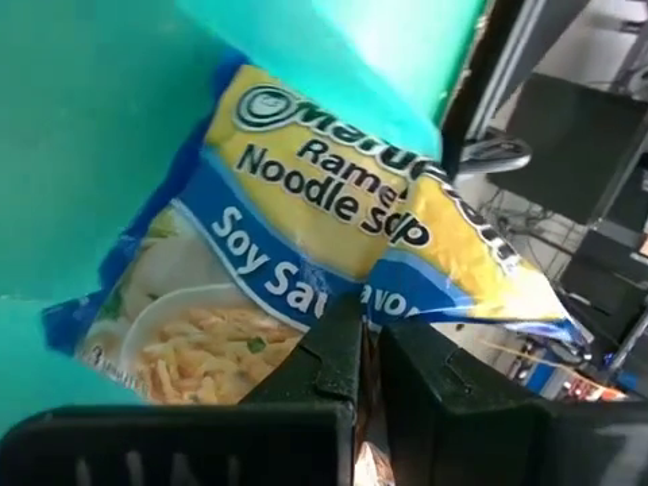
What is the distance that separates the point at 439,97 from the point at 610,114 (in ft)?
6.917

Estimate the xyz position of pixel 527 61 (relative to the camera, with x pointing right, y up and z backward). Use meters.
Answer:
(0.943, 0.842, -2.022)

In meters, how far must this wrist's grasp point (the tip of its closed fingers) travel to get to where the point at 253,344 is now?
0.033

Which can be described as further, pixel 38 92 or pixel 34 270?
pixel 34 270

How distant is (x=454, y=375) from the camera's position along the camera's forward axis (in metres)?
0.065

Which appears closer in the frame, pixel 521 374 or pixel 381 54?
pixel 381 54

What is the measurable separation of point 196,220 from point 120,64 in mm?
51

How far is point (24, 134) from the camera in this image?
0.397 feet

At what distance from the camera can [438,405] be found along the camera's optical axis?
58mm

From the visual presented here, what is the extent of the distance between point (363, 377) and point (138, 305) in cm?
7.1

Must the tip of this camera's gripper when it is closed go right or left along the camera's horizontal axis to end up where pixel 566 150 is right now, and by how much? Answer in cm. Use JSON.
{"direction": "right", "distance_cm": 112.3}

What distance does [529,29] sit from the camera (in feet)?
0.848

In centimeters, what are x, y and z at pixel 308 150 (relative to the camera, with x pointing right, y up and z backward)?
(-0.4, 2.6, -12.6)

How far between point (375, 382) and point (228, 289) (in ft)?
0.163

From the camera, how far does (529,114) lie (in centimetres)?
215.4

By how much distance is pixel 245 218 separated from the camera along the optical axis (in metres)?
0.124

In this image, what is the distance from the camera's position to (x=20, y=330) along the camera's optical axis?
14.3 centimetres

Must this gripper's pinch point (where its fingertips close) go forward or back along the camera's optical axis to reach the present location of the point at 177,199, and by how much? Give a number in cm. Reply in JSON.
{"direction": "forward", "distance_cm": 2.5}

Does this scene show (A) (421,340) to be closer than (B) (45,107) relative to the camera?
Yes

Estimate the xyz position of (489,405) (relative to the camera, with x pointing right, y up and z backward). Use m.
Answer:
(0.021, -0.021, -0.056)

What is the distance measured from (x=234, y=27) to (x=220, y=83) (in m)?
0.019

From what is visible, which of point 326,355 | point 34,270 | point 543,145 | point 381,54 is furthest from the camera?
point 543,145

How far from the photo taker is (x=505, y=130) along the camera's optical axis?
2.235 meters

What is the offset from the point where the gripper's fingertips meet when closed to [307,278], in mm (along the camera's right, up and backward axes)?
(-17, 9, -6)

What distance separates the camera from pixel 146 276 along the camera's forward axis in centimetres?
12.9

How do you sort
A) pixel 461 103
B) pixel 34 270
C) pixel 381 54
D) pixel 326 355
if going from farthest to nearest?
pixel 461 103, pixel 381 54, pixel 34 270, pixel 326 355
